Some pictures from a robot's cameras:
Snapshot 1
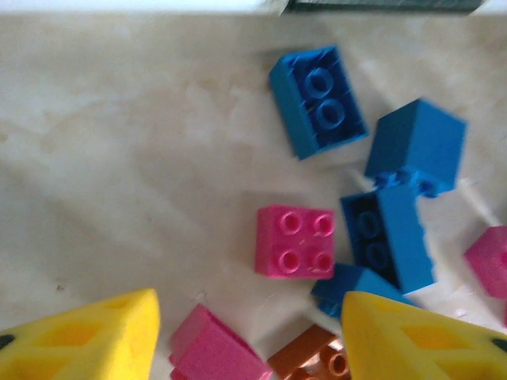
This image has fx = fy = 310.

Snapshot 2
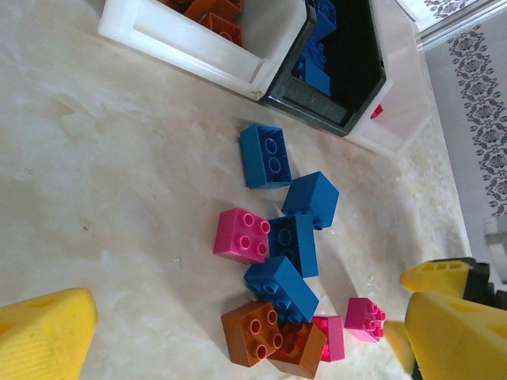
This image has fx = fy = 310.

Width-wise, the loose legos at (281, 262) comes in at 3 cm.
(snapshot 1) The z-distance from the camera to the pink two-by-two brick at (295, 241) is 14 cm.
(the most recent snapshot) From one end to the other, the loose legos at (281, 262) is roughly 5 cm.
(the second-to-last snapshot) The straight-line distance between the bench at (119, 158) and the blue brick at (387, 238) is 13 cm.
